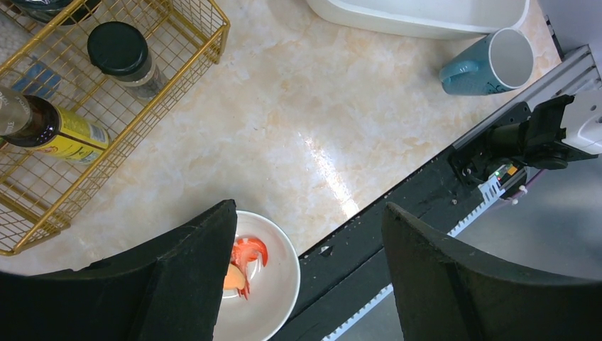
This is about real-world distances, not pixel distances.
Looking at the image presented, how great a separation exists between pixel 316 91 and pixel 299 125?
2.16 inches

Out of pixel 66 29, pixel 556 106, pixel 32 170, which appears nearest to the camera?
pixel 66 29

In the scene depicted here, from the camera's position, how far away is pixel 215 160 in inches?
15.21

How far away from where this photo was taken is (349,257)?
442mm

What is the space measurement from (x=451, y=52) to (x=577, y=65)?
0.308 meters

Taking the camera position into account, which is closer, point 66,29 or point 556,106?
point 66,29

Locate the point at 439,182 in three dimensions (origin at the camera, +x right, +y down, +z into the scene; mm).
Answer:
(215, 19, 492)

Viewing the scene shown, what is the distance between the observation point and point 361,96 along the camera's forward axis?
0.452 metres

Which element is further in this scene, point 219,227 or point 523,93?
point 523,93

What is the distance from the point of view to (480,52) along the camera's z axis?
40.1 cm

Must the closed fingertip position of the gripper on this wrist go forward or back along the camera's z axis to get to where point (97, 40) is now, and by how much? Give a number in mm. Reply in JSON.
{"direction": "forward", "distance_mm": 75}

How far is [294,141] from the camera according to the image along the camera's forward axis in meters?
0.419

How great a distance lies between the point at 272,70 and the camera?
410mm

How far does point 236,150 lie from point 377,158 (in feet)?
0.677

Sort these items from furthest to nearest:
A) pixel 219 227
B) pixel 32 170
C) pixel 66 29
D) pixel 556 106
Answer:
1. pixel 556 106
2. pixel 32 170
3. pixel 66 29
4. pixel 219 227

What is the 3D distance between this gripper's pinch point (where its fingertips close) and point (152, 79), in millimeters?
216

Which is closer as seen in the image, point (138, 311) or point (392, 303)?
point (138, 311)

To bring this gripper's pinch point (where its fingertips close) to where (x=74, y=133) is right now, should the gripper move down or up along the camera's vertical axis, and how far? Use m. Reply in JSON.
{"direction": "up", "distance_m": 0.049}

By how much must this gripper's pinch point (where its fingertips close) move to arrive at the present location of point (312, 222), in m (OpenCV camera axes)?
(0.008, 0.053, 0.278)

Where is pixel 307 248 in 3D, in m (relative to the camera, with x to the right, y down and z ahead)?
(0.001, 0.107, 0.425)

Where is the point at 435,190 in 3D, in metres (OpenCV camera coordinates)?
(0.207, 0.031, 0.490)

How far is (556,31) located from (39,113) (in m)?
0.840

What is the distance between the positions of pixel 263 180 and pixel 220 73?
14.7 centimetres

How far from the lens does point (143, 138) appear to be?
36.1 centimetres

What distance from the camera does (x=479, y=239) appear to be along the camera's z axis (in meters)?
0.516

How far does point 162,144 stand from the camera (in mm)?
367

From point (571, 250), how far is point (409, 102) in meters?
0.451
